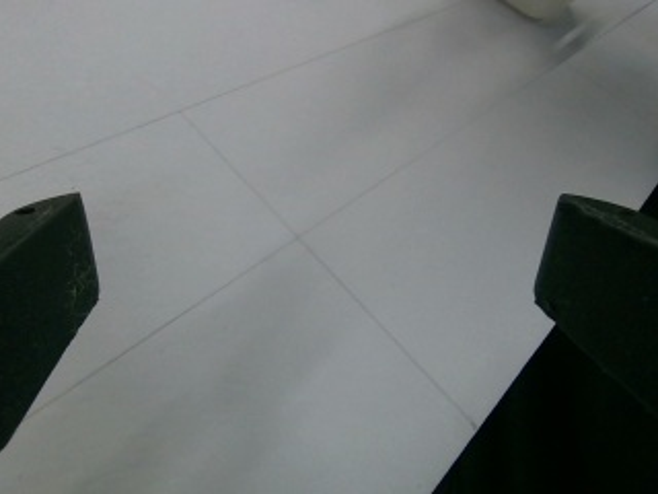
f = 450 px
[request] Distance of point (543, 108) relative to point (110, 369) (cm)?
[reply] 32.2 centimetres
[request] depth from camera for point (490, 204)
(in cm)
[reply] 25.8 centimetres
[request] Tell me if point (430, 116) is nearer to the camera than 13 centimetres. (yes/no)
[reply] no
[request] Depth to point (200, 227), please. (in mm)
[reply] 192 millimetres
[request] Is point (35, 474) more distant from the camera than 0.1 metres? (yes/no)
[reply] yes
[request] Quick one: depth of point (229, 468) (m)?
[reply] 0.146 metres
